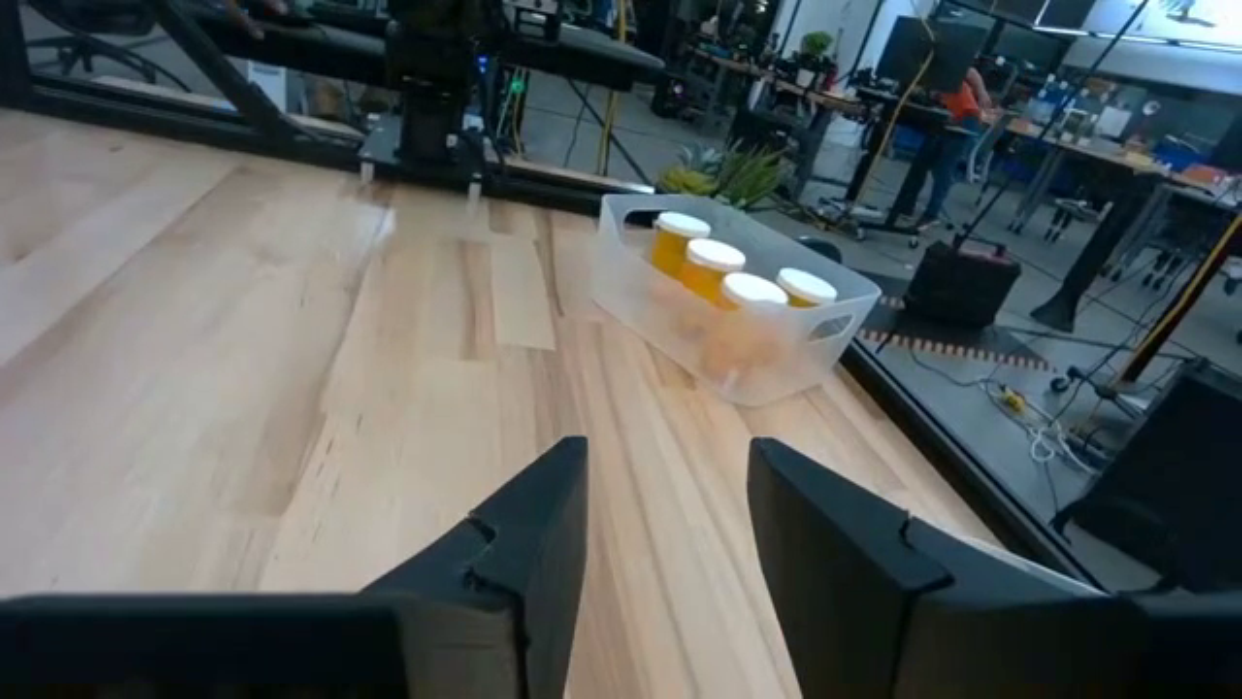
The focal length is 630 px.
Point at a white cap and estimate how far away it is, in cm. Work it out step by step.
Location: (804, 284)
Opposite edges: (779, 276), (835, 298)
Size in the image = √((835 − 779)² + (298 − 276)²) = 60 px
Physical size ≈ 4.5 cm
Depth = focal length × physical size / size in the image = 630 × 4.5 / 60 = 47.2 cm
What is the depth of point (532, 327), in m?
0.452
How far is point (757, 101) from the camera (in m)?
4.425
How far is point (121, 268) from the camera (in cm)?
38.4
